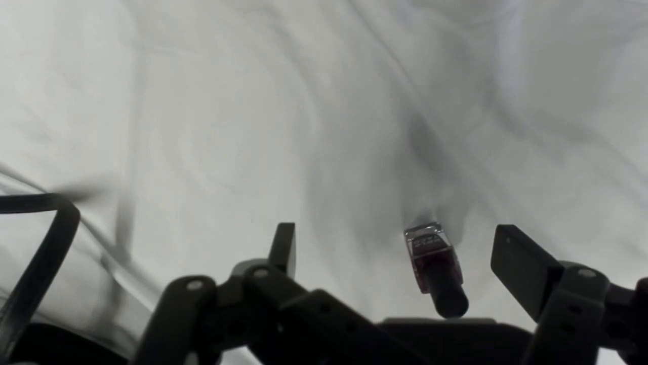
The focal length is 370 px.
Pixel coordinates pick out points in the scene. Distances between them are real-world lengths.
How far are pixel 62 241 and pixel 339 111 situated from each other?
19.6cm

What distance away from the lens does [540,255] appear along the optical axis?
0.128m

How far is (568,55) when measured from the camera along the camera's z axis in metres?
0.227

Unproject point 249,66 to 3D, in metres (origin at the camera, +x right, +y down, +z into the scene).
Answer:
(-0.051, -0.079, 0.249)

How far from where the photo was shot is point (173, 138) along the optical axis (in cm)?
26.8

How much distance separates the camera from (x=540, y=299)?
0.418 feet

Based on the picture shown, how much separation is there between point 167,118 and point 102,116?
49 mm

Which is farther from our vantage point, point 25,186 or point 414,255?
point 25,186

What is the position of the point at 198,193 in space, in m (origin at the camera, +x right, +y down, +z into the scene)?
(-0.095, 0.007, 0.276)

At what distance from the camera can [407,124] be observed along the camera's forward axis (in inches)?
9.76

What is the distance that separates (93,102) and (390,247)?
0.780ft

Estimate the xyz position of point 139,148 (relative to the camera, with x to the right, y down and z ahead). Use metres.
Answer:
(-0.137, -0.026, 0.272)

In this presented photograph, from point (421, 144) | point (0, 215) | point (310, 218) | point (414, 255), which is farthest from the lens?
point (0, 215)

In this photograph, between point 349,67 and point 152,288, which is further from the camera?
point 152,288

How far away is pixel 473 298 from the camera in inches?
10.83

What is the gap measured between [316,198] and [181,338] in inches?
7.27

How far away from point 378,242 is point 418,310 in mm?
63

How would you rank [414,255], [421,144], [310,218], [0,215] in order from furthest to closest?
[0,215], [310,218], [421,144], [414,255]

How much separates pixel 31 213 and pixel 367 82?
28.0 centimetres

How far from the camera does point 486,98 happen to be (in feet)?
0.783

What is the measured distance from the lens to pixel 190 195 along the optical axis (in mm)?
277

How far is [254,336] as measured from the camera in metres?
0.115

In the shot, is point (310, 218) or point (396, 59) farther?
point (310, 218)
